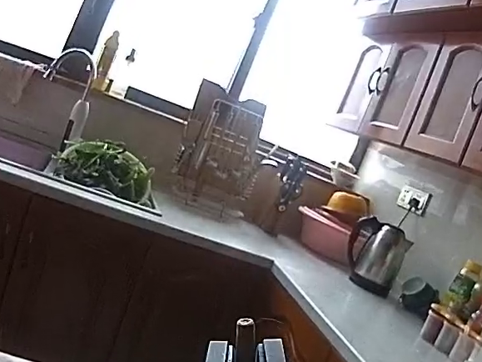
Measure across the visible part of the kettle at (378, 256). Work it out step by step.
True size ≈ 19.1 cm
Edge pixels: (349, 241), (400, 267)
Size in the image = √((400 - 349)² + (267 - 241)²) = 57 px
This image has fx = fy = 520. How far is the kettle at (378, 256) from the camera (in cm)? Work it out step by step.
Depth = focal length × true size / size in the image = 520 × 19.1 / 57 = 174.2 cm
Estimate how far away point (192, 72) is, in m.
2.06
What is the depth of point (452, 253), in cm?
159.2
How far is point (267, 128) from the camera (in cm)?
218.6
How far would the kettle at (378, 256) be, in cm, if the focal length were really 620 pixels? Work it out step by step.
Depth = focal length × true size / size in the image = 620 × 19.1 / 57 = 207.8 cm
